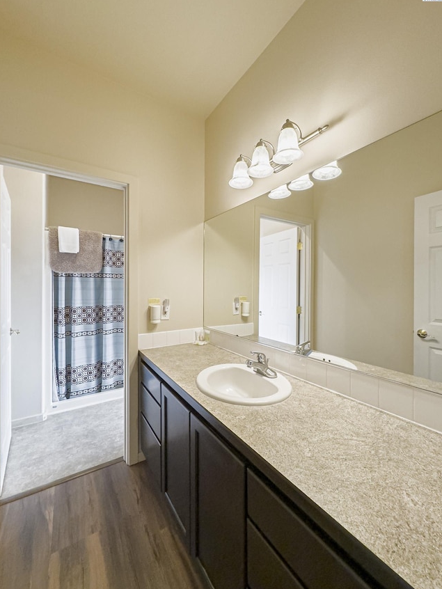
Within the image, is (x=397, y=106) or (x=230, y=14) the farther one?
(x=230, y=14)

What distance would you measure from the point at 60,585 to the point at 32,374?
71.4 inches

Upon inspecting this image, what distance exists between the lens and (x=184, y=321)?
2.09m

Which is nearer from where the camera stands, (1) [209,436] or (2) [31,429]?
(1) [209,436]

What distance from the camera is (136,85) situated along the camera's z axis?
5.90 feet

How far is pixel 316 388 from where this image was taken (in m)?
1.18

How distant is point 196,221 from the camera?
215cm

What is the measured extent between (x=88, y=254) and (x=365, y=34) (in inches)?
109

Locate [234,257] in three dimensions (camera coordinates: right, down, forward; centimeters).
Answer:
(10, -28, 189)

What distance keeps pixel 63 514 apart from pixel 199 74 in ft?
9.43

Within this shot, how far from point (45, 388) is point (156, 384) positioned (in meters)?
1.83

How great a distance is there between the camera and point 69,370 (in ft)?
9.16

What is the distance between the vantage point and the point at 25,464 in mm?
1866

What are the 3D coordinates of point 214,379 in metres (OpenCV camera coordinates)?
(-0.03, 0.46, 1.37)

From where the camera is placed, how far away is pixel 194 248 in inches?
84.1

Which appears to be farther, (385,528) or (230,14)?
(230,14)

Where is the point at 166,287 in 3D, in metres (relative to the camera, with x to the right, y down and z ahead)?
(-0.43, -0.06, 1.99)

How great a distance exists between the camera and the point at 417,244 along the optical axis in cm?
90

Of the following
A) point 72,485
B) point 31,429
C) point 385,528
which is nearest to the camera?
point 385,528

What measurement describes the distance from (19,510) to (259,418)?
1.66 m

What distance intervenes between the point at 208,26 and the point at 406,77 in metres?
1.14

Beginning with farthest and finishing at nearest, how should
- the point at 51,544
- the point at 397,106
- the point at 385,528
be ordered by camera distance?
1. the point at 51,544
2. the point at 397,106
3. the point at 385,528

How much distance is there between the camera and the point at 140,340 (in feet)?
6.10
